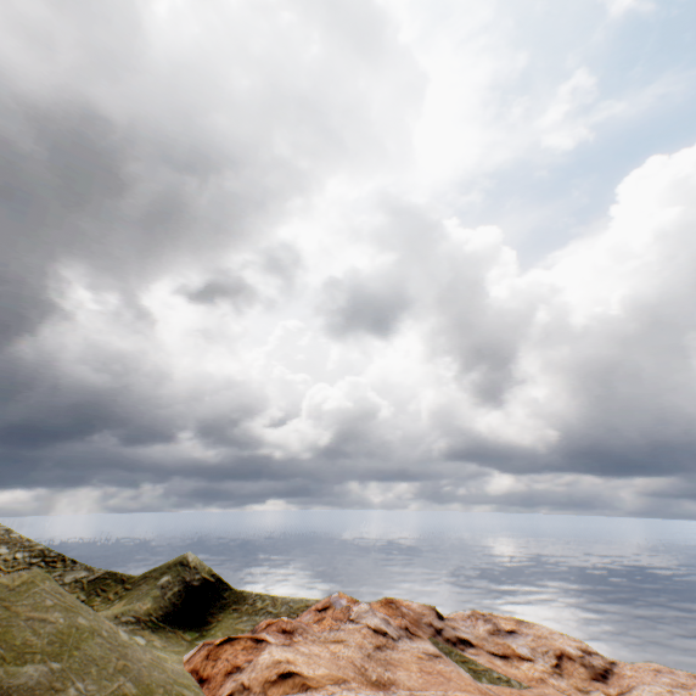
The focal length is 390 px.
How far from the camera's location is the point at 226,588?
113 feet

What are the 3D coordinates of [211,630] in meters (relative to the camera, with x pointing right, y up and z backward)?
(-10.58, -21.48, -30.15)

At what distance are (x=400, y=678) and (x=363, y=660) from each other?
2.12 m

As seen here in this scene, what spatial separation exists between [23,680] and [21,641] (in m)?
1.93

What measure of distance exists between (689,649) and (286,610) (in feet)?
252

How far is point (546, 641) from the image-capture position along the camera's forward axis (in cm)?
3611

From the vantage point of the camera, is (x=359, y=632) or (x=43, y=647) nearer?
(x=43, y=647)

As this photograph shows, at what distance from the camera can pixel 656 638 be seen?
240ft

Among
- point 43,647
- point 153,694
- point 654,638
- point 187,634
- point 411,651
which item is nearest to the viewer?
point 43,647

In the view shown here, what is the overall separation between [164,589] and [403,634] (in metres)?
19.3

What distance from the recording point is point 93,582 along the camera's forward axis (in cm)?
3544

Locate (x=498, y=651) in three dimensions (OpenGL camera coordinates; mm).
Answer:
(11986, -24509, -33218)

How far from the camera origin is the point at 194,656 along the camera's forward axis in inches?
841

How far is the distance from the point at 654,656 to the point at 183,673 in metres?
79.6

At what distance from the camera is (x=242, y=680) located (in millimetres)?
17454

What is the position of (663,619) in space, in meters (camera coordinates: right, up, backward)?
(62.29, -53.81, -82.73)

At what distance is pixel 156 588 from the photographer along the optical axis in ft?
106

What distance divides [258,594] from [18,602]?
72.8ft

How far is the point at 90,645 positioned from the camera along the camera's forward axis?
15438 mm

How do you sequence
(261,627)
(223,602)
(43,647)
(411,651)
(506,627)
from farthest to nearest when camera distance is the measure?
(506,627), (223,602), (411,651), (261,627), (43,647)

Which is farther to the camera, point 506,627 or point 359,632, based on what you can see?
point 506,627

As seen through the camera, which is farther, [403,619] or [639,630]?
[639,630]

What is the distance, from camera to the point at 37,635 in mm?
14609
